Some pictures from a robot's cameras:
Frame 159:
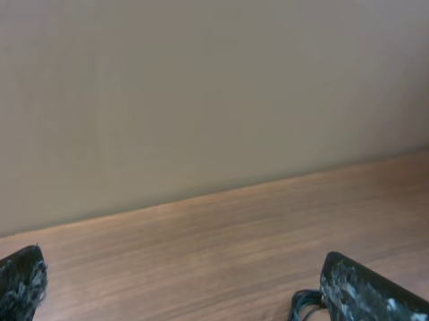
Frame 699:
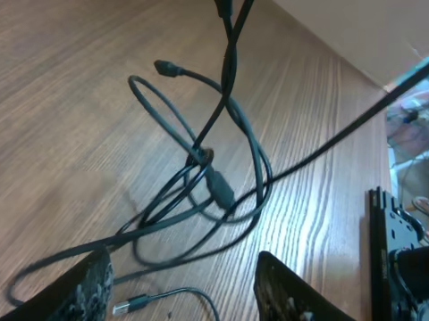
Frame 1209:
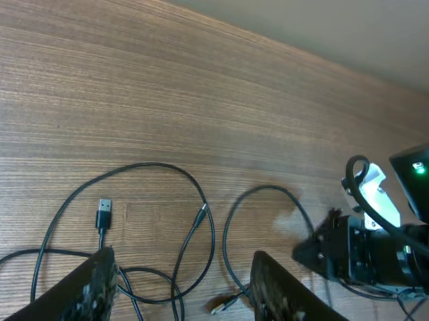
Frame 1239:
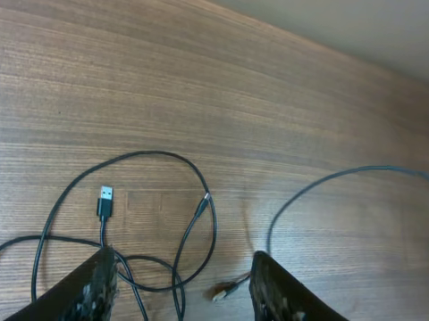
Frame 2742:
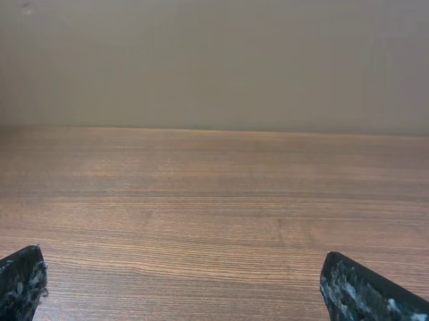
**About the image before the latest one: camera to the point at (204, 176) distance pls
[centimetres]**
approx. 34.7 centimetres

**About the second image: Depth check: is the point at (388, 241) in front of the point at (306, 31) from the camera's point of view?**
yep

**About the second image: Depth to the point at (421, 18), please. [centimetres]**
approx. 66.9 centimetres

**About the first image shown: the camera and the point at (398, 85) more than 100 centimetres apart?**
nope

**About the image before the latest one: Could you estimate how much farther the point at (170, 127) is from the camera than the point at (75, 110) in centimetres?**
approx. 5.3 centimetres

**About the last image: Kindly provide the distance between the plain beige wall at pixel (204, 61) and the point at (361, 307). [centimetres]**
approx. 55.0 centimetres

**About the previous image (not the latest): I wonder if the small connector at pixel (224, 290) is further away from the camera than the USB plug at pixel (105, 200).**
yep

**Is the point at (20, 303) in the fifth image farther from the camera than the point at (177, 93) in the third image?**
nope

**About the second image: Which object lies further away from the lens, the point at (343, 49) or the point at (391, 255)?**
the point at (343, 49)

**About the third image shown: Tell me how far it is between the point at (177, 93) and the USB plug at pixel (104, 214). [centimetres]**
approx. 17.7 centimetres

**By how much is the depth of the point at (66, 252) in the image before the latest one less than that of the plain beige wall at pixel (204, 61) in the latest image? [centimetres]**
32.1 centimetres

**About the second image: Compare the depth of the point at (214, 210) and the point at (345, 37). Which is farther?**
the point at (345, 37)

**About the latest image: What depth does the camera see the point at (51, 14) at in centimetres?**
approx. 52.8 centimetres

